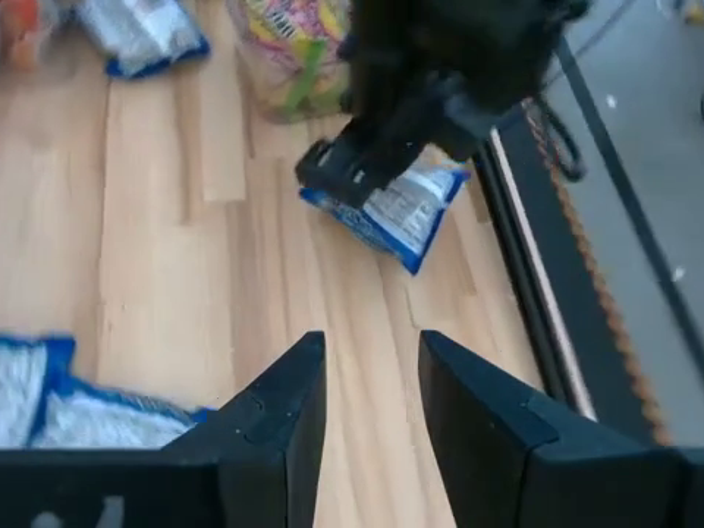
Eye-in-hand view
**Question:** Distance of point x=411, y=198 from the lens (inches)? Roughly is fine.
**Answer:** About 18 inches.

**Question:** Camera-to-point x=251, y=132 range (inches)? Roughly is fine.
**Answer:** About 20 inches.

**Question:** Compare point x=147, y=233 with point x=373, y=57: which one is closer to the camera?
**Answer:** Point x=373, y=57.

**Question:** Which is at a greater distance from the camera, point x=118, y=197 or point x=671, y=321?
**Answer:** Point x=671, y=321.

**Question:** Work out how far point x=182, y=269 is from the camera's viewpoint. (in inches) Roughly is fine.
**Answer:** About 17 inches.

